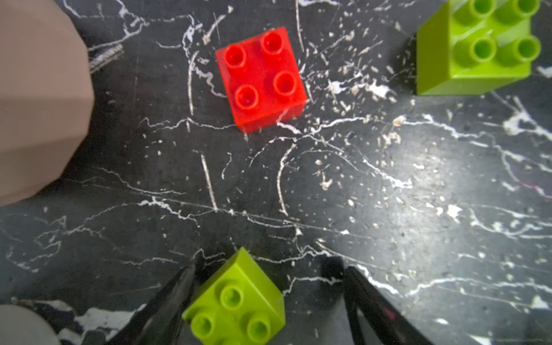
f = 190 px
The real-world distance between the lime brick at pixel (236, 301) and the spot at (364, 179) is approximately 79 mm.
The photo places the spot at (427, 40) at a depth of 90 mm.
The lime brick at pixel (236, 301) is at a depth of 79 mm.
The distance of the spot at (316, 149) from the spot at (110, 55) is about 119 mm.
